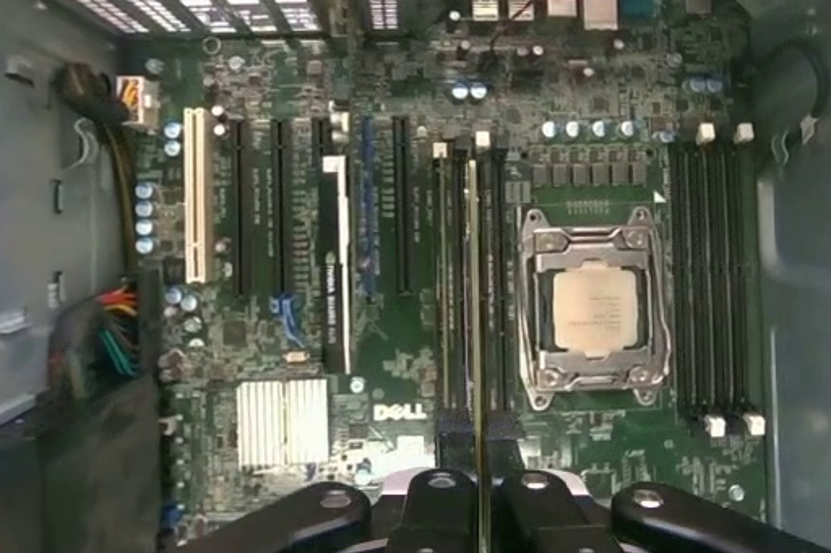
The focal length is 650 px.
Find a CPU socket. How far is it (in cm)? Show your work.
Position in the image: (593, 320)
Endpoints: (589, 228), (596, 390)
Size in the image = √((596 − 589)² + (390 − 228)²) = 162 px
Physical size ≈ 8.3 cm
Distance from the camera = focal length × physical size ÷ size in the image = 650 × 8.3 ÷ 162 = 33.3 cm
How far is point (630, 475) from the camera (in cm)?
33.0
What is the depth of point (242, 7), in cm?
28.7
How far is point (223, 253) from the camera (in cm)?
32.3
